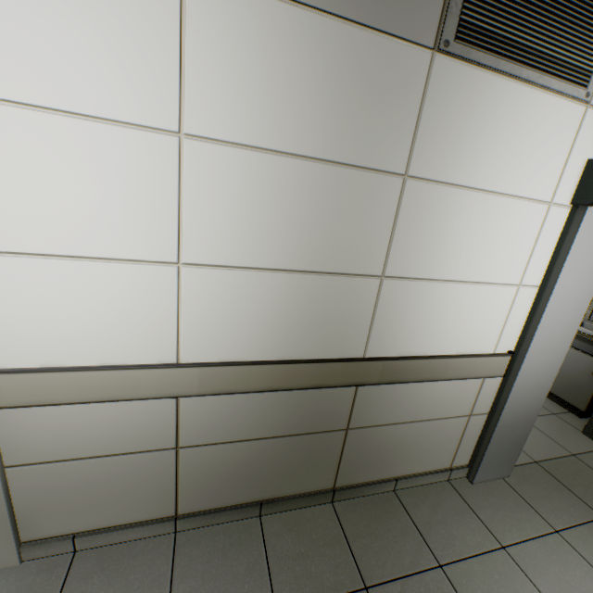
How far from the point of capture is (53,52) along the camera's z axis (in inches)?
37.3

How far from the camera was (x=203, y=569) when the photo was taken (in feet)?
5.23

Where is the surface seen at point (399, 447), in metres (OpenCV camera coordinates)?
(0.73, 1.06, 2.08)

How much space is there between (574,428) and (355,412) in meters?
3.06

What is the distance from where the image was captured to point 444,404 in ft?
6.75

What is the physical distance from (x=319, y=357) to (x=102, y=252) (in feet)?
3.69

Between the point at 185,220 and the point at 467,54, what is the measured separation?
55.8 inches

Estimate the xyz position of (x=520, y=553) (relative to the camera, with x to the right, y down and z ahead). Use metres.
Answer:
(1.43, 1.64, 1.89)

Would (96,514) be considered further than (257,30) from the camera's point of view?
Yes

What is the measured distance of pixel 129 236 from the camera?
46.5 inches

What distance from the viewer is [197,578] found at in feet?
5.09

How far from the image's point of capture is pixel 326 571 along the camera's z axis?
1.66 meters

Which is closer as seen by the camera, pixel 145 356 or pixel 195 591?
pixel 145 356

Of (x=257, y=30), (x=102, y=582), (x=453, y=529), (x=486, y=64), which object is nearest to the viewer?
(x=257, y=30)

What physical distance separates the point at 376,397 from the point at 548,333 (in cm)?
124

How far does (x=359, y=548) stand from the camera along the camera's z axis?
1795mm

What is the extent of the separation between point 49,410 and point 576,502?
3603mm

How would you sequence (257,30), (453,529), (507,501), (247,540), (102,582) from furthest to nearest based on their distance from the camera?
(507,501), (453,529), (247,540), (102,582), (257,30)

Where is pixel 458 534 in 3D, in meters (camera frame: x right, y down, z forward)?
(1.07, 1.57, 1.95)

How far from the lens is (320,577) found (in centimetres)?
163

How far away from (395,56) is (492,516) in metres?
2.87

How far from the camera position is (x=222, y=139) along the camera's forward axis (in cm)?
116

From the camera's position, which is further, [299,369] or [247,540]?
[247,540]
